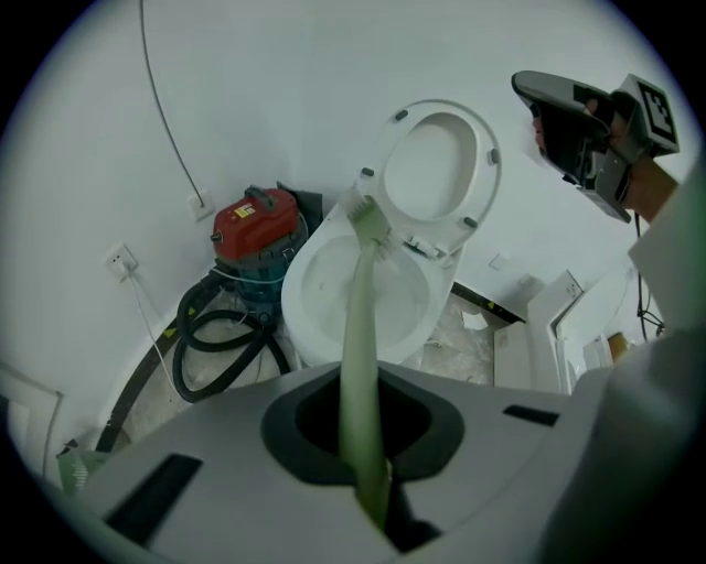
Given point (460, 204) and point (405, 255), return the one closer to the camera. Tell me briefly.
=> point (460, 204)
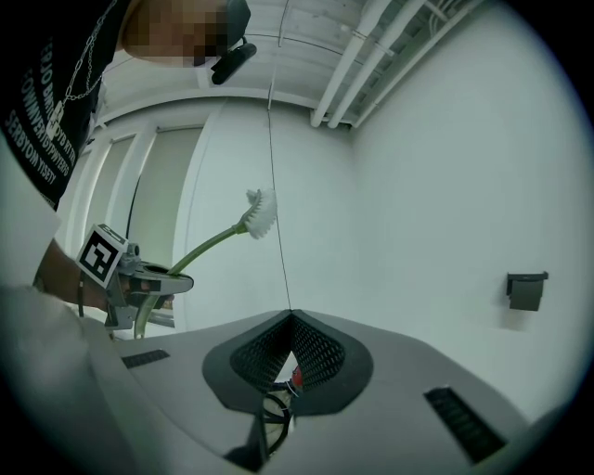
Given point (328, 205) and point (276, 316), return the one closer to the camera. Tell me briefly.
=> point (276, 316)
